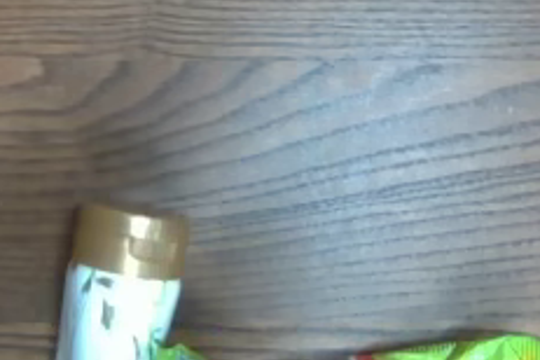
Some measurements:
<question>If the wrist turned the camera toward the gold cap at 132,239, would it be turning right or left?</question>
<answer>left</answer>
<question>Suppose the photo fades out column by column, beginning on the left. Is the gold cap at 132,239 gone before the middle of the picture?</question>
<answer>yes</answer>
